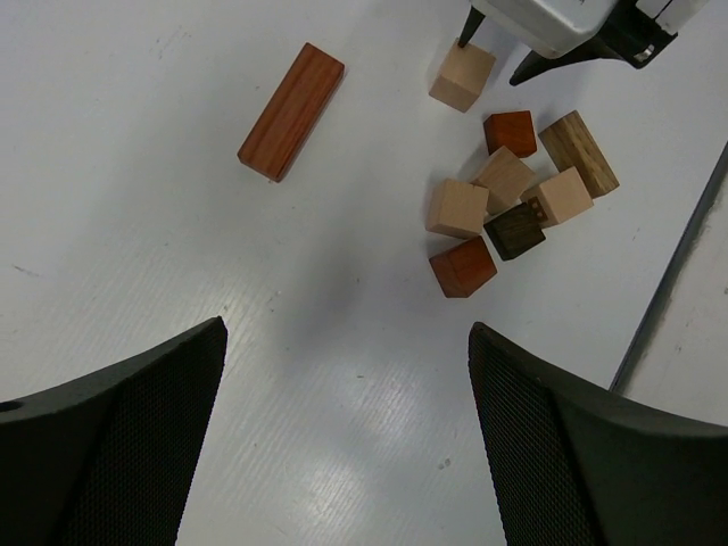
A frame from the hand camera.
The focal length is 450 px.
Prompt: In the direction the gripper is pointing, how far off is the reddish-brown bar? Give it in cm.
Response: 18.1

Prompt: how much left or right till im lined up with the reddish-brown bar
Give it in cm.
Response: left by 4.3

